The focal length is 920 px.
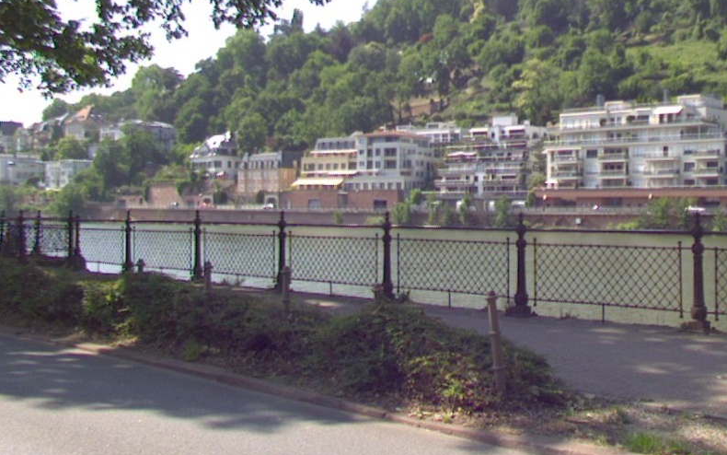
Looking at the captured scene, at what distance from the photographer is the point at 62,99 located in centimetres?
3445

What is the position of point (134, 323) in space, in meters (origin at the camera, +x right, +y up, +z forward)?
(-2.48, -1.02, 10.48)

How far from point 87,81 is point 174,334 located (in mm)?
23476

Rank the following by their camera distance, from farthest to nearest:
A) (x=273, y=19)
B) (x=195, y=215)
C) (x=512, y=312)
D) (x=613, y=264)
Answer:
1. (x=273, y=19)
2. (x=195, y=215)
3. (x=512, y=312)
4. (x=613, y=264)

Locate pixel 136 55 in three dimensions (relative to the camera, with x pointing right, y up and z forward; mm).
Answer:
(-7324, 5473, 30634)

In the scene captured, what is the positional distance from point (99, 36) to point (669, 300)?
23.8m

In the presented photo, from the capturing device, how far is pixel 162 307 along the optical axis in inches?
403

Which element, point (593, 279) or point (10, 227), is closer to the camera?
point (593, 279)

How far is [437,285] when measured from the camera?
12.9m

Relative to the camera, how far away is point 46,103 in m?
34.0

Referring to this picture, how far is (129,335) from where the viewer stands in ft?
35.0

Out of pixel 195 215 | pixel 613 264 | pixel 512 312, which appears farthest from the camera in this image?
pixel 195 215

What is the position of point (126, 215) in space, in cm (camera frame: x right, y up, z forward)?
(-471, 26, 1907)

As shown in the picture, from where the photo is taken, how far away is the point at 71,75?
107ft

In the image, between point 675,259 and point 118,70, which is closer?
point 675,259

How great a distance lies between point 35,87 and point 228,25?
41.5 ft

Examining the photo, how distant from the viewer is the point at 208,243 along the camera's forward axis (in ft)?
55.8

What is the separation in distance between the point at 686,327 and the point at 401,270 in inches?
177

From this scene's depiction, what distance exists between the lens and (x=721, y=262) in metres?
9.74

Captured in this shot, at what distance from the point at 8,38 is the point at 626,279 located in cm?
2823

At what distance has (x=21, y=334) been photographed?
11727mm

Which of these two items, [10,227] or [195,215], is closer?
[195,215]

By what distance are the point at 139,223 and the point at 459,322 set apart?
9.25 meters
